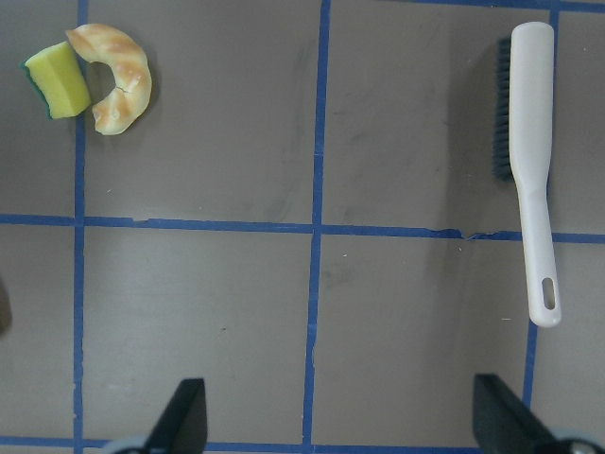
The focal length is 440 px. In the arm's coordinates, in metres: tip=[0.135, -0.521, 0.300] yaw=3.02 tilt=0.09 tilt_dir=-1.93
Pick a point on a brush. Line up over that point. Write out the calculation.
Brush: at (526, 56)
Going straight down, the gripper lands at: (311, 279)
Offset right in the picture ≈ 0.197 m
Offset up in the picture ≈ 0.209 m
Picture right, in the arm's axes = (cos(yaw), sin(yaw)) = (cos(3.02), sin(3.02)) = (-0.993, 0.121)
Picture up, in the arm's axes = (-sin(yaw), cos(yaw)) = (-0.121, -0.993)
Move = offset right * picture right + offset up * picture up = 0.197 * (-0.993, 0.121) + 0.209 * (-0.121, -0.993) = (-0.221, -0.184) m
Target = tip + move = (0.135, -0.521) + (-0.221, -0.184) = (-0.086, -0.705) m
Distance to move = sqrt((-0.221)^2 + (-0.184)^2) = 0.288 m
Lined up to begin with (within 0.02 m)? 0.288 >= 0.02, so no
